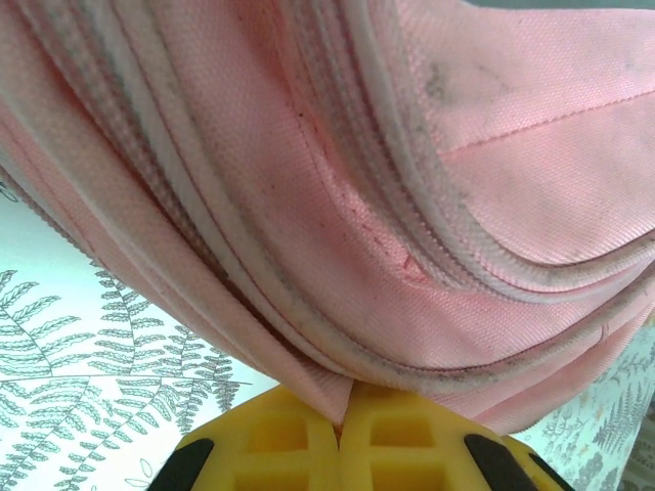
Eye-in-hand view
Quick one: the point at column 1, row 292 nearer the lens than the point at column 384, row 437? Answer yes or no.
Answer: No
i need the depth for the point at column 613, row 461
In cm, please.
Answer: The point at column 613, row 461 is at a depth of 50.3 cm.
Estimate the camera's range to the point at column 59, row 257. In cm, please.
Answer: From the lens, the point at column 59, row 257 is about 13.0 cm away.
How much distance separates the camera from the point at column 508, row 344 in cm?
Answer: By my estimate, the point at column 508, row 344 is 9.1 cm from the camera.
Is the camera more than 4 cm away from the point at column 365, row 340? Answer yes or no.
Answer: Yes
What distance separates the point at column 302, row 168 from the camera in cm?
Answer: Relative to the camera, the point at column 302, row 168 sits at a depth of 7.5 cm.
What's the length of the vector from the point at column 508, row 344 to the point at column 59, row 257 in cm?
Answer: The estimated distance from the point at column 59, row 257 to the point at column 508, row 344 is 13.7 cm.
